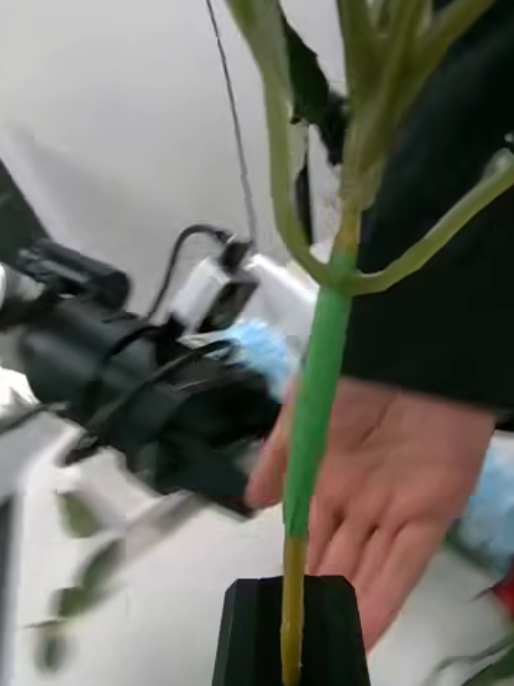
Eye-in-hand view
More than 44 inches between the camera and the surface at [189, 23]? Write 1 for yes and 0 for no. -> 1
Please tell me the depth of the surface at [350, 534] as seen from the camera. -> 25.9 centimeters
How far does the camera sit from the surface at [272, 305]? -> 91.4 centimeters
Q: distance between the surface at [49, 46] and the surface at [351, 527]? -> 182.1 centimeters
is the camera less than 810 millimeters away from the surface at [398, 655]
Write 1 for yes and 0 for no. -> 1
